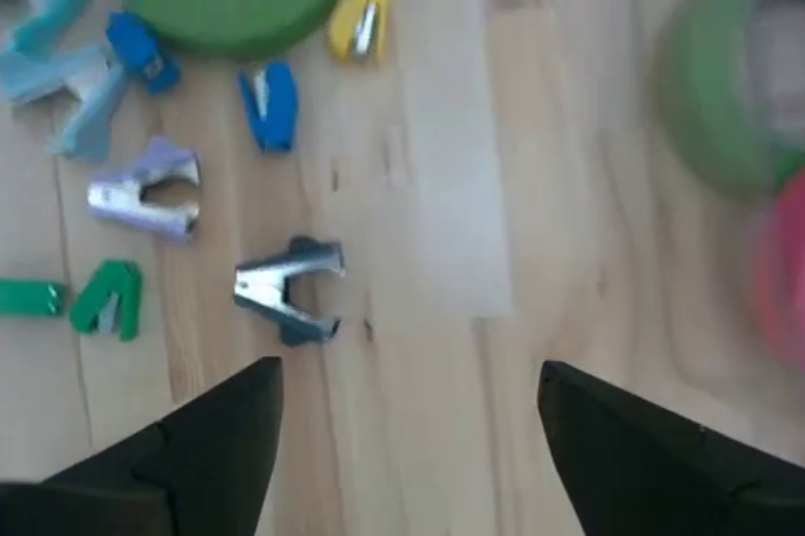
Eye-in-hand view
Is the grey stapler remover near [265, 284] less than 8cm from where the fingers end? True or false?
False.
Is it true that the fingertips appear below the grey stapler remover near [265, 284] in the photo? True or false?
True.
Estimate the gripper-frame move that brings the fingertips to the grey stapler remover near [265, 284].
Left: 5.7cm; down: 2.7cm; forward: 13.4cm.
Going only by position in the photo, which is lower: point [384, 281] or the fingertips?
The fingertips.
